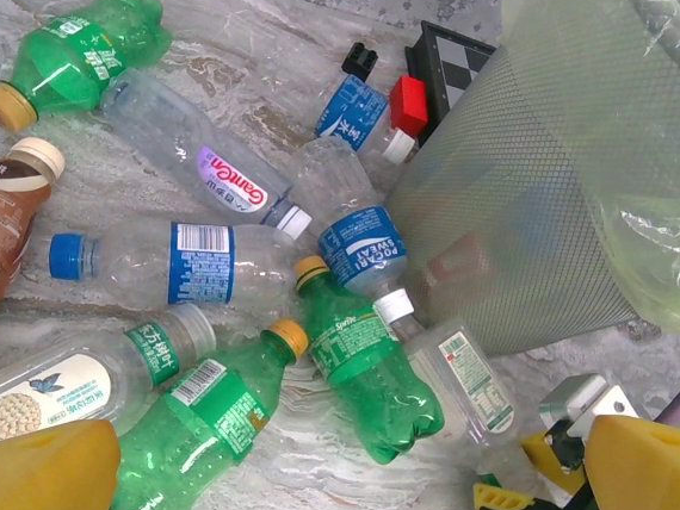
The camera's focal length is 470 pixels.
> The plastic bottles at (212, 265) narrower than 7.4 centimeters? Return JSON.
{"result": true}
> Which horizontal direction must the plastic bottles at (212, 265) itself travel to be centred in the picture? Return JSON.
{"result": "right"}
